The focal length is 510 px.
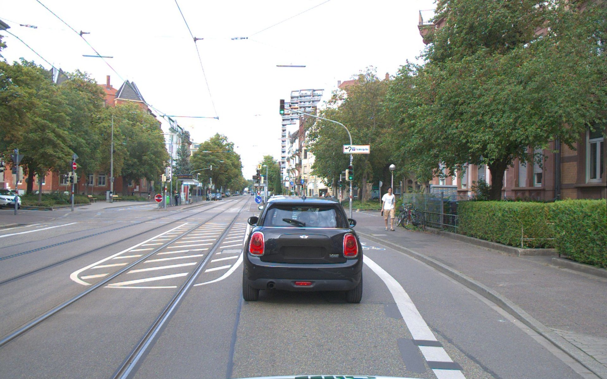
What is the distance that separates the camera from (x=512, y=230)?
12.7 metres

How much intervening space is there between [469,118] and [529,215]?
300 centimetres

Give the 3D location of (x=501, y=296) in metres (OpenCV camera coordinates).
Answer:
(2.85, 1.55, 7.53)

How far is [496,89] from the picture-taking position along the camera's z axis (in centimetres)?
1333

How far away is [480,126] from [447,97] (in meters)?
1.16

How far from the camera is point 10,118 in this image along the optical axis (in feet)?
116

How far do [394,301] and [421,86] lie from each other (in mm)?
9696

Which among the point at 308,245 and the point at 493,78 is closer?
the point at 308,245

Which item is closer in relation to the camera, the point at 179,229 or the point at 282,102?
the point at 179,229

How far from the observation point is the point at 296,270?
6389mm

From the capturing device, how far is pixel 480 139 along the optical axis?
13.5 metres

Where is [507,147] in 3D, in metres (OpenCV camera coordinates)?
(6.09, -1.12, 15.62)

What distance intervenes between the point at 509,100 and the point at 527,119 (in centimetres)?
87

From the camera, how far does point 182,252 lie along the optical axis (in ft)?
44.3

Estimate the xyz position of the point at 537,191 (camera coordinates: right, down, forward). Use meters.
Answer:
(9.28, 0.19, 20.66)

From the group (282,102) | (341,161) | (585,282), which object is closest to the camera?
(585,282)

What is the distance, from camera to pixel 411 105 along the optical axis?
1598 cm

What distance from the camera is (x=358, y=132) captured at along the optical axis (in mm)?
48233

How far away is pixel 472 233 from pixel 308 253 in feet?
33.2

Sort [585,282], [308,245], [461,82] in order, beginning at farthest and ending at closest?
[461,82]
[585,282]
[308,245]

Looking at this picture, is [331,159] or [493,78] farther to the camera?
[331,159]

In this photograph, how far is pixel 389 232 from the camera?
66.7ft

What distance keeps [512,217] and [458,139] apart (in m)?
2.75
